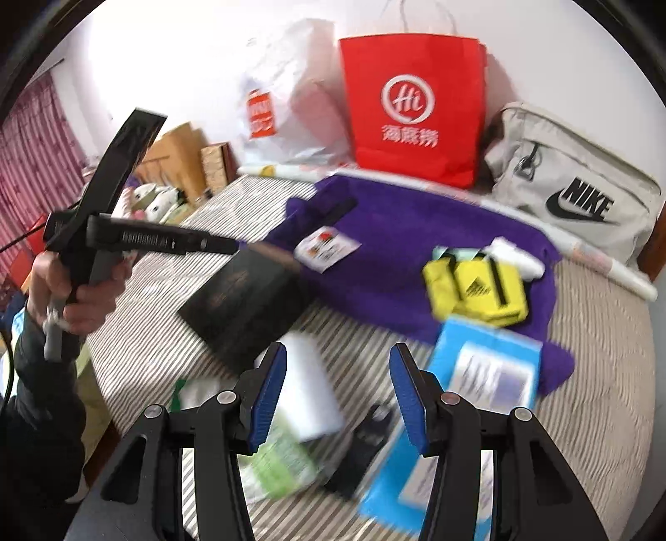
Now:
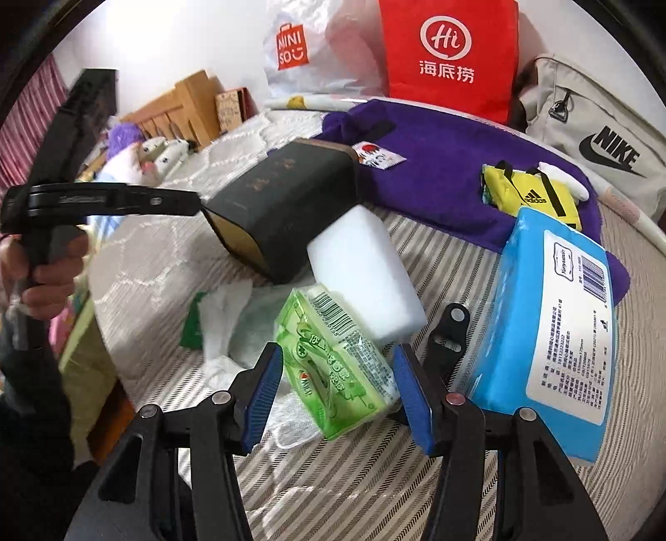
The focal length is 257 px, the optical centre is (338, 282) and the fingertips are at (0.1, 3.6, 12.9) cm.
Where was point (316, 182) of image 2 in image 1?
[265, 298]
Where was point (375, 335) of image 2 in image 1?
[298, 436]
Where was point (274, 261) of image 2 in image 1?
[232, 366]
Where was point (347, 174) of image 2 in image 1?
[294, 286]
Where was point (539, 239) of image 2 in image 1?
[453, 357]
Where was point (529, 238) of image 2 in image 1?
[441, 358]
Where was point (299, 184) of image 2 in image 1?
[251, 299]
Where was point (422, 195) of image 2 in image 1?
[367, 293]
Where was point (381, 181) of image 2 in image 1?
[328, 282]
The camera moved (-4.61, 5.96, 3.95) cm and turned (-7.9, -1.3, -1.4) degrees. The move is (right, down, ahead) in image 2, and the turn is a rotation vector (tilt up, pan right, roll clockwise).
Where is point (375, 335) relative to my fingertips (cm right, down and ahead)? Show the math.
Same point in image 1: (298, 436)
Lens distortion: too large to triangulate
Estimated depth ≈ 13.2 cm
Right of the camera = (x - centre x) · depth / focal length = (375 - 338) · 13.2 / 257 = 1.9 cm
Down from the camera = (y - centre y) · depth / focal length = (335 - 282) · 13.2 / 257 = 2.7 cm
Offset = (right, down, depth) - fingertips = (1.9, 2.7, 13.2) - (0.1, 3.6, 12.9) = (1.8, -0.9, 0.3) cm
Would closing now pinch that exact spot? yes
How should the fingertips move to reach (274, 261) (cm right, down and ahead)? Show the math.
Same point in image 1: (232, 366)
Lens distortion: too large to triangulate
Estimated depth ≈ 18.0 cm
Right of the camera = (x - centre x) · depth / focal length = (274 - 338) · 18.0 / 257 = -4.5 cm
Down from the camera = (y - centre y) · depth / focal length = (261 - 282) · 18.0 / 257 = -1.5 cm
Offset = (right, down, depth) - fingertips = (-4.5, -1.5, 18.0) - (0.1, 3.6, 12.9) = (-4.6, -5.1, 5.1) cm
Would closing now pinch that exact spot? no
